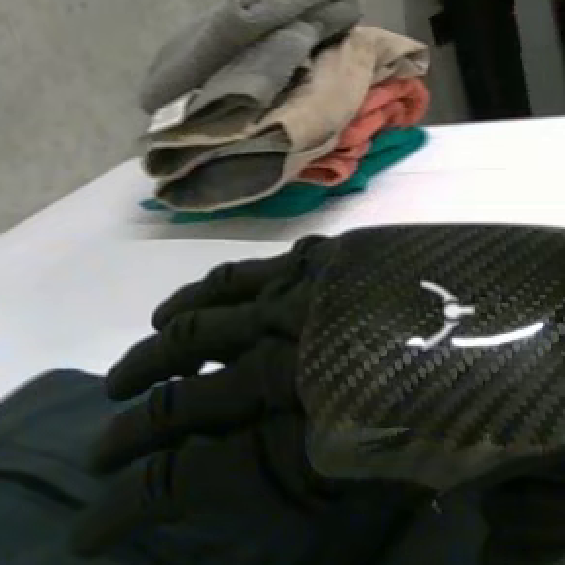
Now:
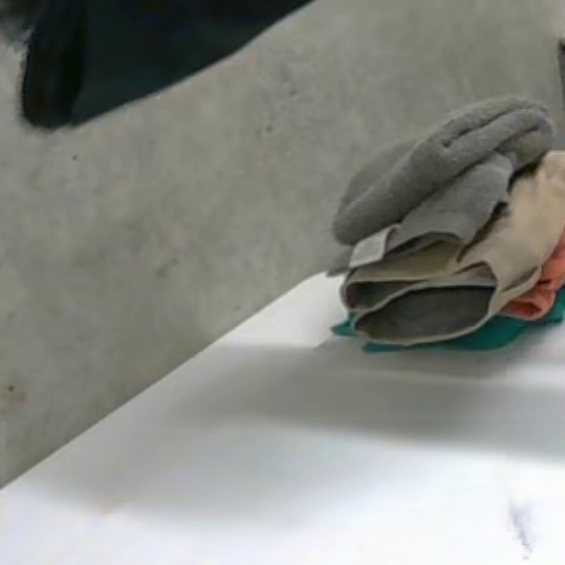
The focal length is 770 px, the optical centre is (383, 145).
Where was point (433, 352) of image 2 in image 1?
[238, 221]
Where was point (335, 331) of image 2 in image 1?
[144, 206]
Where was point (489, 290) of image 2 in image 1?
[286, 153]
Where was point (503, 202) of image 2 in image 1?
[304, 68]
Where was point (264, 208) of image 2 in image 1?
[78, 87]
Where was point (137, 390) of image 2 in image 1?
out of view
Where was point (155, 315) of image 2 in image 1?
out of view
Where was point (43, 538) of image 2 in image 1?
out of view
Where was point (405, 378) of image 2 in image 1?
[207, 244]
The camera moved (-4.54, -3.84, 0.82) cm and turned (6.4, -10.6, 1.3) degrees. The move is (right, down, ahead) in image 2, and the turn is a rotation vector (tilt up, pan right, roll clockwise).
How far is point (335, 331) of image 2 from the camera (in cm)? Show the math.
Match in image 1: (144, 206)
Lens distortion: small
Corrected for the turn = (144, 206) rotated by (-6.4, 10.6, -1.3) degrees = (293, 294)
Shift in x = 293 - 335 = -42 px
Pixels from centre = 293 - 383 = -90 px
Depth = (focal length × move right - pixels from centre × move ahead) / shift = (770 × (-4.54) - (-90) × 0.82) / (-42) = (-3495.8 - (-73.8)) / (-42) = -3422 / (-42) = 81.5 cm
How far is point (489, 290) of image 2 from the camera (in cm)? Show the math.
Match in image 1: (286, 153)
Lens distortion: small
Corrected for the turn = (286, 153) rotated by (-6.4, 10.6, -1.3) degrees = (430, 240)
Shift in x = 430 - 489 = -59 px
Pixels from centre = 430 - 383 = 47 px
Depth = (focal length × move right - pixels from centre × move ahead) / shift = (770 × (-4.54) - 47 × 0.82) / (-59) = (-3495.8 - 38.54) / (-59) = -3534.34 / (-59) = 59.9 cm
